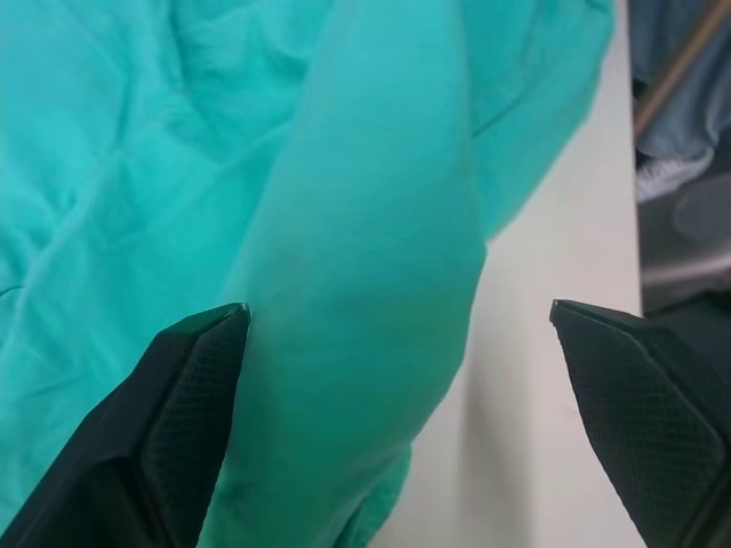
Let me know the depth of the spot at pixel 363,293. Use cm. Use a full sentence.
The camera sees the spot at pixel 363,293 at a depth of 9.7 centimeters.
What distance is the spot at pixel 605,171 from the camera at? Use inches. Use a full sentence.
The estimated depth of the spot at pixel 605,171 from the camera is 6.4 inches.
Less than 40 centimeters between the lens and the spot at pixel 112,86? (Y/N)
Y
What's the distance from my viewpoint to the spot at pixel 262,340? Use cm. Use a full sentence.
The z-distance from the camera to the spot at pixel 262,340 is 9.3 centimeters.
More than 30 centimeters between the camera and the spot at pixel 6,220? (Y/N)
N
